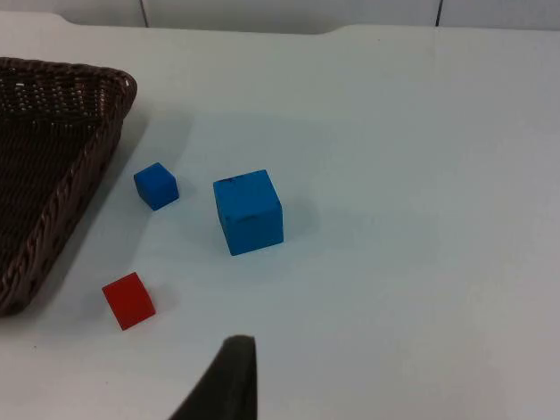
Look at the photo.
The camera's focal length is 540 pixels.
So how far away from us is the large blue block at pixel [248, 211] in this picture?
Answer:
454mm
State how much farther from the camera the point at [416, 92] is than the point at [428, 286].
Answer:
179mm
Tell me the distance between the camera and the point at [76, 182].
Answer:
481mm
If you stretched a string from the point at [416, 92] straight to the large blue block at pixel [248, 211], how long would it be?
Answer:
294mm
What's the distance to the point at [431, 199] from the camera position?
Answer:
524mm
Next, the distance between the point at [195, 12] and the point at [362, 156].
Answer:
352mm
